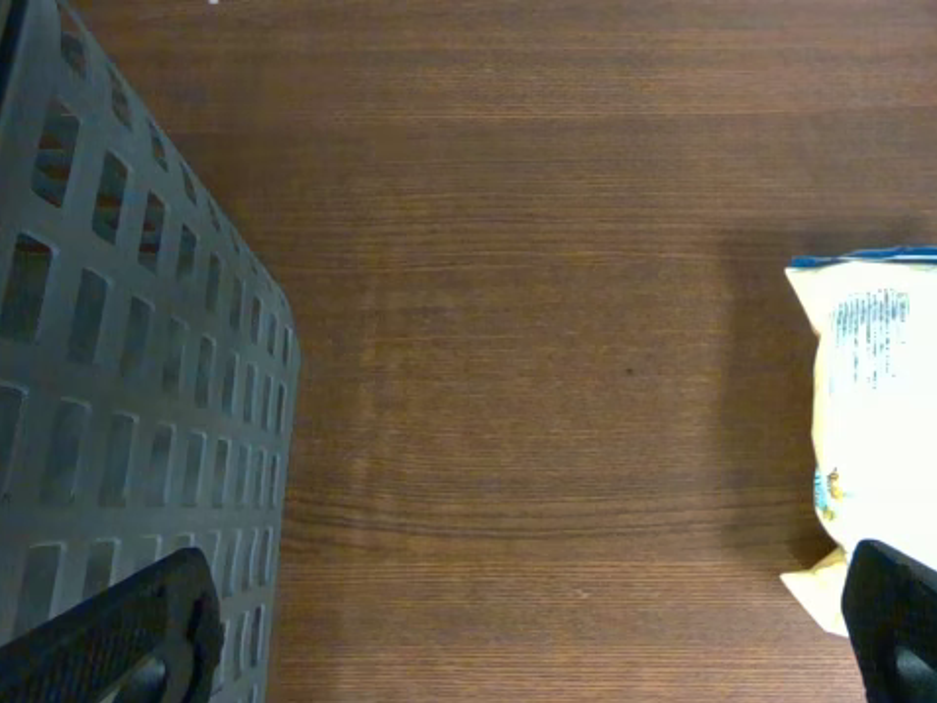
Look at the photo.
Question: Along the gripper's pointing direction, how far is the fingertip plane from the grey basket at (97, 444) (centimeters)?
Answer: Looks like 7.3 centimeters.

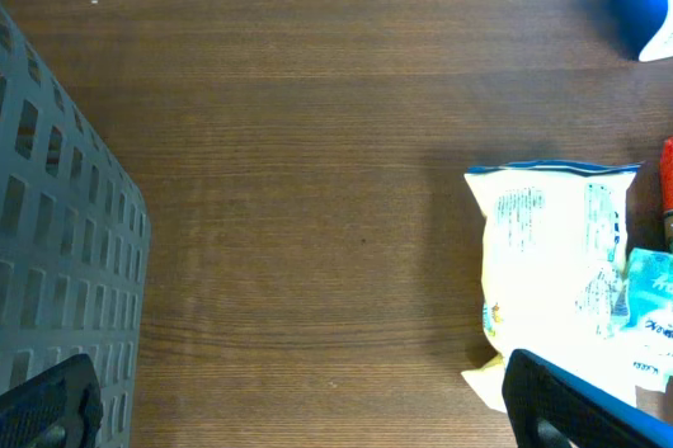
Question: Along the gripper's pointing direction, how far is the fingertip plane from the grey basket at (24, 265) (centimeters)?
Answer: Looks like 7.9 centimeters.

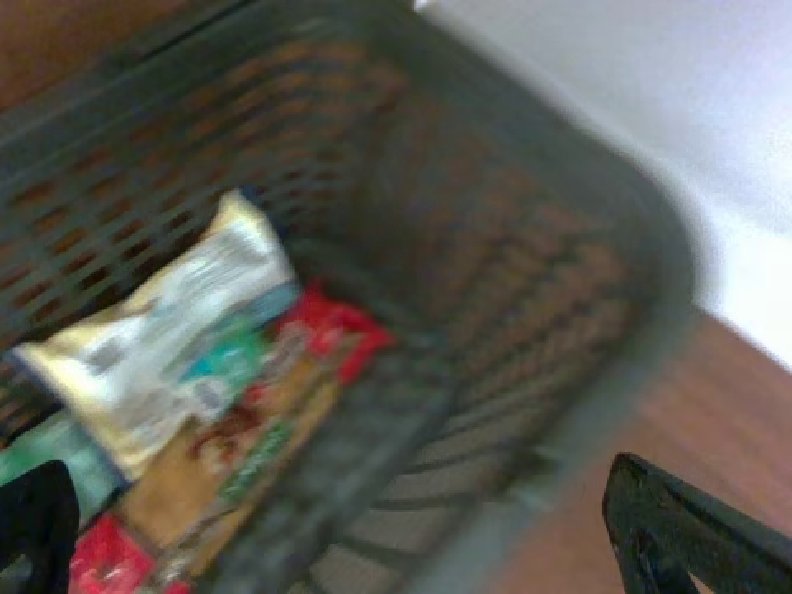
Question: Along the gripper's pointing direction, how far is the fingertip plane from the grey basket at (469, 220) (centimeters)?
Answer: Looks like 27.6 centimeters.

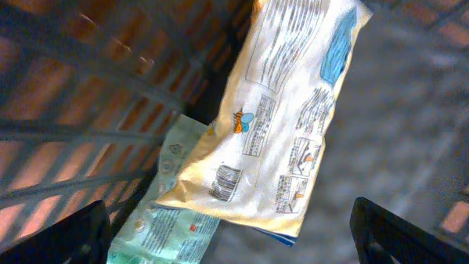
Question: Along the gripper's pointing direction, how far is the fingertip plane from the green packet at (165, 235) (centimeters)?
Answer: Looks like 7.9 centimeters.

